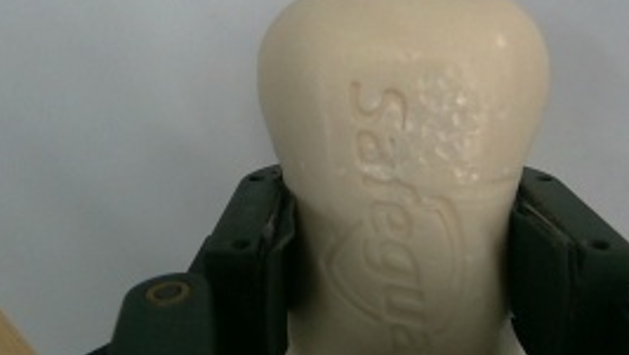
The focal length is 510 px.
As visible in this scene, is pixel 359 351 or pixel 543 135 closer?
pixel 359 351

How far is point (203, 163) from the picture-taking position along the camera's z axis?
5.81 inches

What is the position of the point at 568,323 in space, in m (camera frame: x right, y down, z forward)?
(0.035, 0.020, 0.067)

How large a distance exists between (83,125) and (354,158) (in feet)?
0.358

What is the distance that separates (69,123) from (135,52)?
2.8 cm

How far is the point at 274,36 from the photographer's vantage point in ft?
0.256

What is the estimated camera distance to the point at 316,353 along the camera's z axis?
0.084 metres

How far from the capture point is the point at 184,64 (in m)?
0.148

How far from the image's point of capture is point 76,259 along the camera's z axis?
15.2cm

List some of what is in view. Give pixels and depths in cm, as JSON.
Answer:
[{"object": "cream soap bar", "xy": [408, 212], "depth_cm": 7.0}]

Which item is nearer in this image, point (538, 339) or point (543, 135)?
point (538, 339)

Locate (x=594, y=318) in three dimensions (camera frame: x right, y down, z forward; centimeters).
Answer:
(3.8, 1.9, 6.7)

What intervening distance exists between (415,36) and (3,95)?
13.5 centimetres

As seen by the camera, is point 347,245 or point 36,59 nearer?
point 347,245

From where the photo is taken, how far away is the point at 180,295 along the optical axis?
2.66 inches

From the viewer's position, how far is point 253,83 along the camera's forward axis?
0.146 meters

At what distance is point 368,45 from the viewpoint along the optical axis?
2.68 inches

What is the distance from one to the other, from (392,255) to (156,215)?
9.5cm
